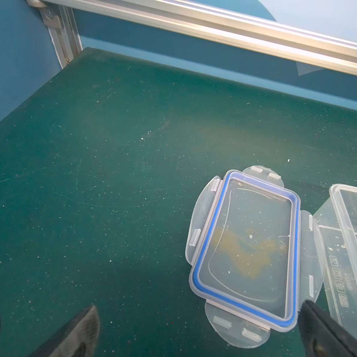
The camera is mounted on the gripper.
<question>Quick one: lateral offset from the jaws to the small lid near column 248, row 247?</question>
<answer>The left/right displacement of the small lid near column 248, row 247 relative to the tool tip is 4.6 centimeters to the right.</answer>
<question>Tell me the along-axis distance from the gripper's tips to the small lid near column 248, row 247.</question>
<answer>Along the gripper's pointing direction, the small lid near column 248, row 247 lies ahead of the fingertips by 7.9 centimeters.</answer>
